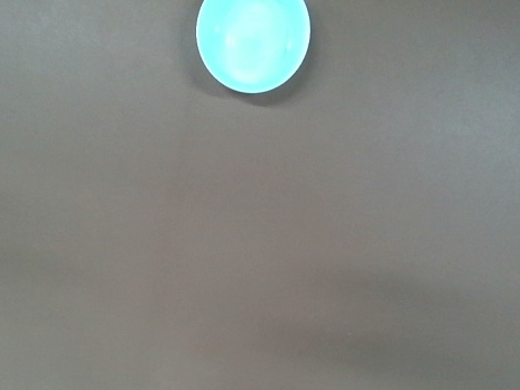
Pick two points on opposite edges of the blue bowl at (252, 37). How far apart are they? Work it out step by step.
Real size: about 12.3 cm
Edge pixels: (196, 41), (309, 41)
Size in the image = 309 - 196 = 113 px
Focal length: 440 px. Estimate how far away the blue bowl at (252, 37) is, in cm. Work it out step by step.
Distance = focal length * real size / size in the image = 440 * 12.3 / 113 = 47.9 cm
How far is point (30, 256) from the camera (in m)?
0.579
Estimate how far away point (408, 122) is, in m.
0.514
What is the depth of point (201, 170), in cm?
53.9
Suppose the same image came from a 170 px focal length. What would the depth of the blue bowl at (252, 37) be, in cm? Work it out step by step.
Distance = focal length * real size / size in the image = 170 * 12.3 / 113 = 18.5 cm
